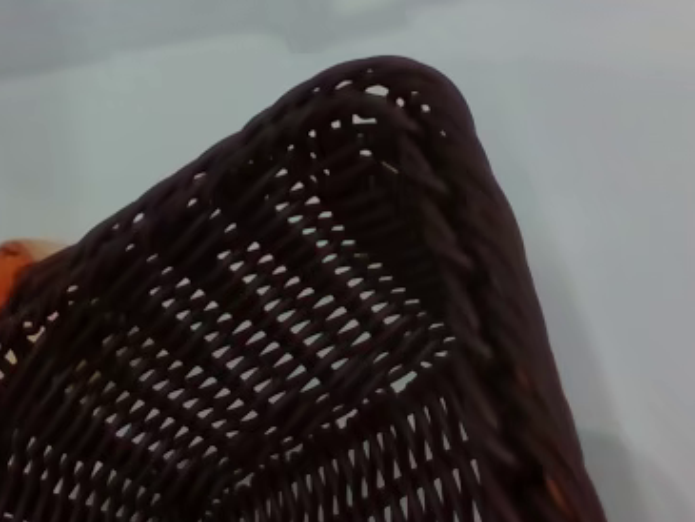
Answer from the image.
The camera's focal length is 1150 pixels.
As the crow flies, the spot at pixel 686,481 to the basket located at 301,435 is 0.127 meters.
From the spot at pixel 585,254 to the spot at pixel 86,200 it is 0.204 meters.
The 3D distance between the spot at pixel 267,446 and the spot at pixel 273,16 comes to 0.238 meters.
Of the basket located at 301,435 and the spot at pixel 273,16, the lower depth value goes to the basket located at 301,435.
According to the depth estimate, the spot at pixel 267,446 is 0.392 meters from the camera.
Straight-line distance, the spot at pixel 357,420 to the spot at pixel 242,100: 0.182 meters.
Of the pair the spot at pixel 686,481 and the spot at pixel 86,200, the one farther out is the spot at pixel 86,200.
